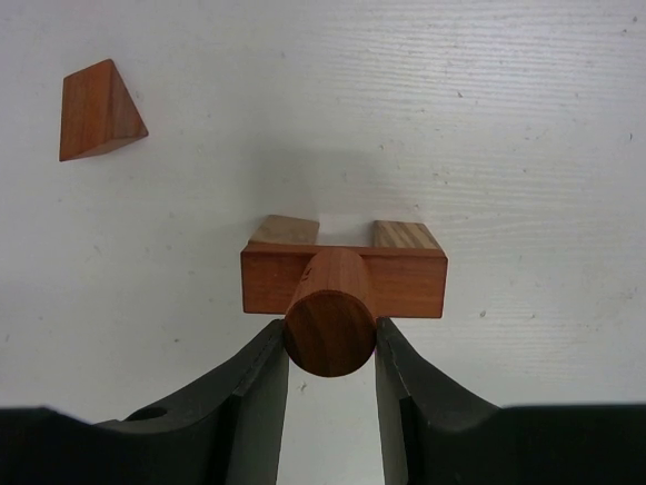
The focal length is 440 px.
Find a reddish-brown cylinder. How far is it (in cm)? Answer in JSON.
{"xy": [331, 317], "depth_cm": 13.1}
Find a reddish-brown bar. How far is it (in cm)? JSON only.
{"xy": [413, 285], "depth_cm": 19.3}
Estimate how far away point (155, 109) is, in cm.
23.8
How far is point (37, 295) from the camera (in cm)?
27.3
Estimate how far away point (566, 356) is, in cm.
29.0
